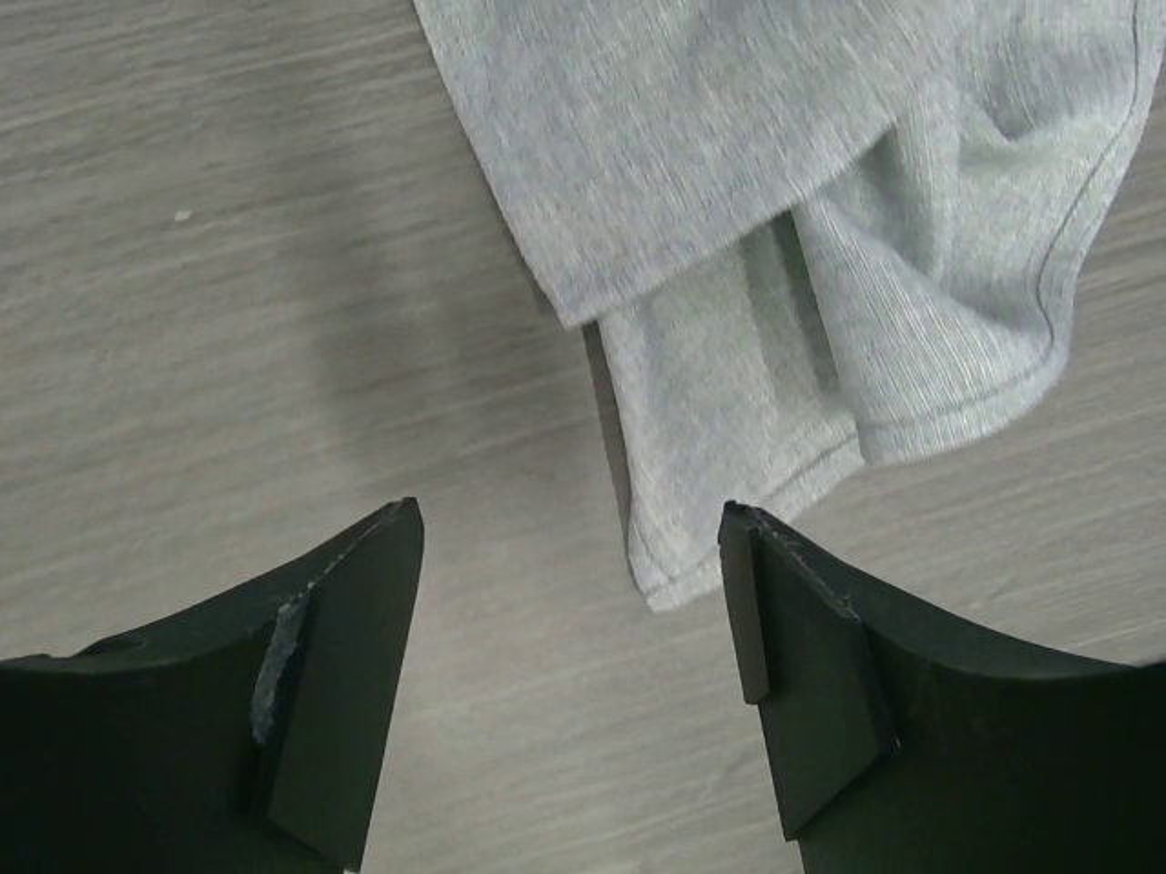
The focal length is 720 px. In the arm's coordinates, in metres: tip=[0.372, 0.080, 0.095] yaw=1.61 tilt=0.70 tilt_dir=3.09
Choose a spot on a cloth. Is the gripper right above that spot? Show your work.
Cloth: pixel (820, 213)
Spot straight below the gripper: (558, 450)
Gap right in the picture ≈ 0.064 m
Gap up in the picture ≈ 0.068 m
Picture right, in the arm's axes = (cos(yaw), sin(yaw)) = (cos(1.61), sin(1.61)) = (-0.039, 0.999)
Picture up, in the arm's axes = (-sin(yaw), cos(yaw)) = (-0.999, -0.039)
Move = gap right × picture right + gap up × picture up = 0.064 × (-0.039, 0.999) + 0.068 × (-0.999, -0.039) = (-0.070, 0.061) m
Target = tip + move = (0.372, 0.080) + (-0.070, 0.061) = (0.302, 0.141) m
Distance to move = √((-0.070)² + 0.061²) = 0.093 m
Lined up (within 0.02 m)? 0.093 ≥ 0.02, so no
